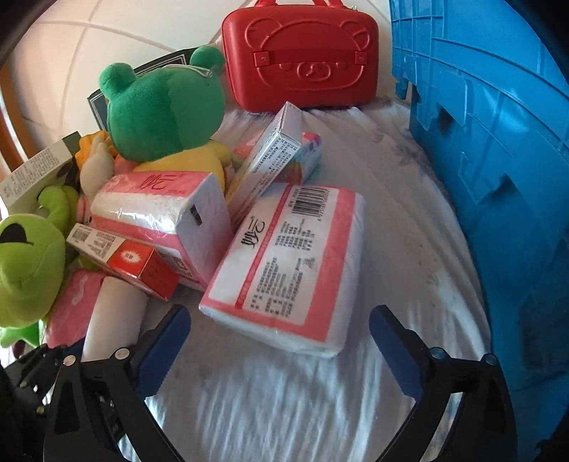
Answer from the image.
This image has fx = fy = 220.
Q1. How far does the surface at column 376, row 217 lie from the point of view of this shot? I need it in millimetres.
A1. 193

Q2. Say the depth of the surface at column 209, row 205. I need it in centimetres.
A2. 12.3

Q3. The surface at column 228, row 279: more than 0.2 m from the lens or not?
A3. No

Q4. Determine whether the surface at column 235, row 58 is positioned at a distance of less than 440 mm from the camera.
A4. Yes

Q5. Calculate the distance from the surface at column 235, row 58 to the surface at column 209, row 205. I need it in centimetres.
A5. 31.5

